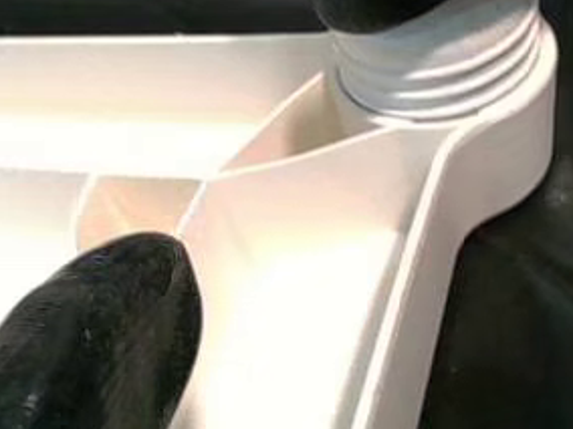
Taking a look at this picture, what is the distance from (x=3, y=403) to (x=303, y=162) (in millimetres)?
119

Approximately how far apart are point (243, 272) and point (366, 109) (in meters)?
0.05

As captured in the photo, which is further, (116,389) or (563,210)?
(563,210)

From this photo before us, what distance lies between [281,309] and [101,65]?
0.348 ft

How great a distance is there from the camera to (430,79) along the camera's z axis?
0.576ft

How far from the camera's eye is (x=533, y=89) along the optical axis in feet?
0.61

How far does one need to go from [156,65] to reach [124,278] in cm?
16.2

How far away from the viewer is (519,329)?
0.20 meters

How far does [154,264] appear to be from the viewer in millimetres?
93

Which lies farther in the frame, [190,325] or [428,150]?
[428,150]

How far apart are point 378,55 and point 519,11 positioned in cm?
3.2

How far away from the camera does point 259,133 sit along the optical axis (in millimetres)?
192

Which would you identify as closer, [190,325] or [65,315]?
[65,315]

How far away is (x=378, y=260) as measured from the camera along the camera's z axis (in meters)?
0.18

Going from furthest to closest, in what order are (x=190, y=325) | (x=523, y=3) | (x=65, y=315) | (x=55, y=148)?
(x=55, y=148) > (x=523, y=3) > (x=190, y=325) > (x=65, y=315)

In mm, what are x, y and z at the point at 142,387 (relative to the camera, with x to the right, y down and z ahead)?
(-14, 17, 85)

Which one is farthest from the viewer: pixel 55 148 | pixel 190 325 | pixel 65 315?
pixel 55 148

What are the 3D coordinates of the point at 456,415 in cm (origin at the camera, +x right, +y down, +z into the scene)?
(3.9, 4.6, 18.7)

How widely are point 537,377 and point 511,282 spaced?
0.03m

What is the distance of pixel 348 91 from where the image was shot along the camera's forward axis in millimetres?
192

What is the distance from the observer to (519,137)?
0.19 metres

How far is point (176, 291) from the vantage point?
3.77 inches

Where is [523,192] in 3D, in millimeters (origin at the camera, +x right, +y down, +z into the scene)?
(61, -6, 209)
